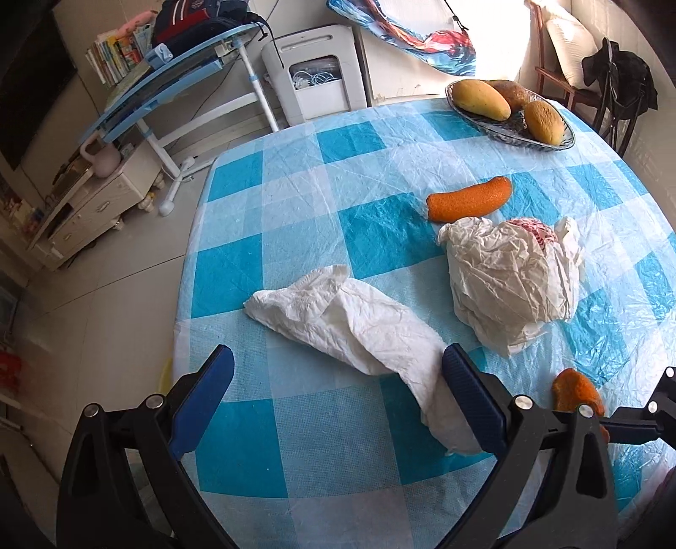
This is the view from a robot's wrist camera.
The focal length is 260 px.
From the camera, how far is the surface at 404,91? Roughly is fine.
36 inches
In this picture, how far from the camera is the surface at 278,247? Roughly is fine.
7 inches
Give an estimate of the distance between the surface at 278,247 and the surface at 503,398. Roughly is fine.
6 inches
At what distance from the camera does the surface at 546,381 appear? Roughly is fine.
4 inches
Is the surface at 294,485 or the surface at 503,398 the nearer one?
the surface at 503,398
What distance is there between the surface at 275,455 and the surface at 404,91? Roughly is fine.
49 inches
The surface at 373,271 is how far from the camera? Roughly is fine.
6 inches
